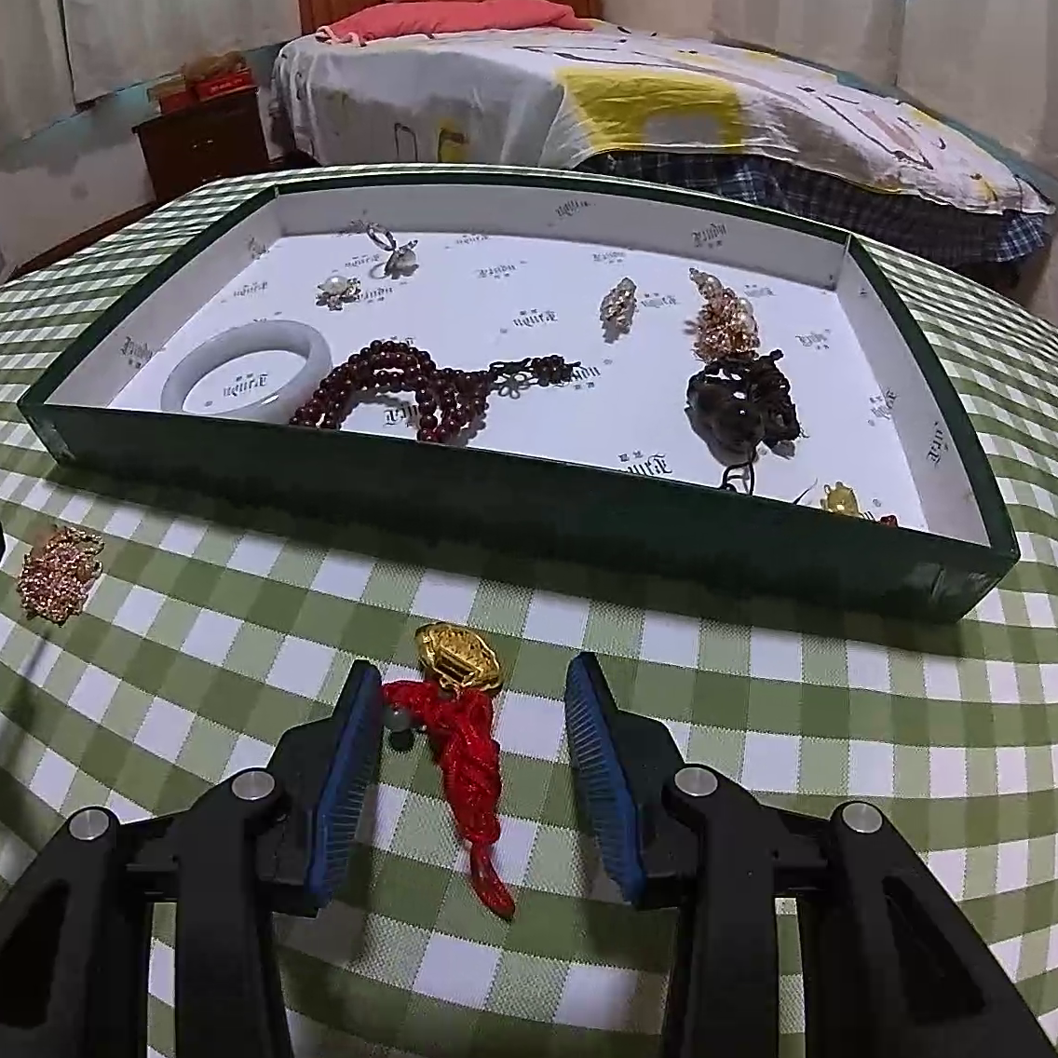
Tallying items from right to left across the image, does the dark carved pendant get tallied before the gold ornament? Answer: yes
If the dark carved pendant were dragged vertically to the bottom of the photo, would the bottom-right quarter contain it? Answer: yes
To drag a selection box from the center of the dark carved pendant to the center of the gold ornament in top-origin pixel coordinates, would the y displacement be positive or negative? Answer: positive
